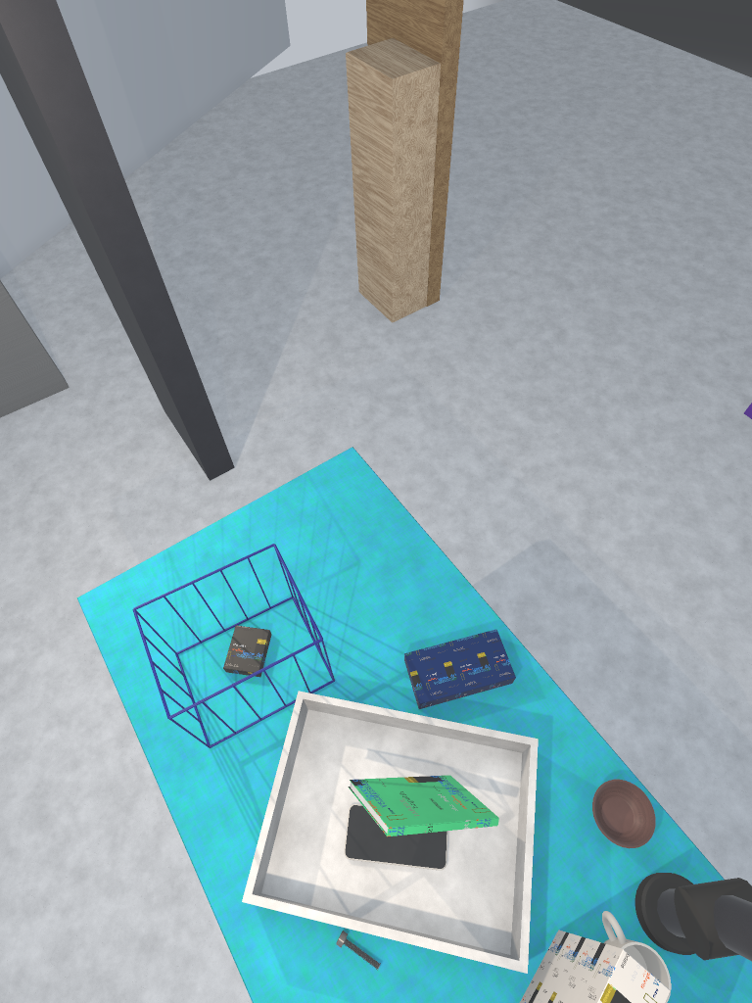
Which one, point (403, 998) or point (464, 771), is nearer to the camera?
point (403, 998)

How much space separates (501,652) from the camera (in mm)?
1047

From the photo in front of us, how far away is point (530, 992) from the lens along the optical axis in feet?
2.62

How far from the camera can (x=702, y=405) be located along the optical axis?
2305mm

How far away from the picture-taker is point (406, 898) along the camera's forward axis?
0.88 metres

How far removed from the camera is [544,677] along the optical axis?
41.69 inches

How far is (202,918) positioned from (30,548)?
1.30 metres

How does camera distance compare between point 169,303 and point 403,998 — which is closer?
point 403,998

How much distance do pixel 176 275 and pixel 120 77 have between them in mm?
1260

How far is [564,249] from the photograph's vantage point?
288.8 cm

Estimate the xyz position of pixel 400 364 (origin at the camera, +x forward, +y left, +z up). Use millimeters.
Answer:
(2471, -106, 582)

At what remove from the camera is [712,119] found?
3569 mm

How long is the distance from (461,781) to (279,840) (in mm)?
309

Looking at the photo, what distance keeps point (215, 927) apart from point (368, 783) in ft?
2.97

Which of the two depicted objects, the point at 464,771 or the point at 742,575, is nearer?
the point at 464,771

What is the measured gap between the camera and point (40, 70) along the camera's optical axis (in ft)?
3.54

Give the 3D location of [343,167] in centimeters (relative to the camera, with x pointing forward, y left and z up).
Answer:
(336.3, 19.0, 193.4)
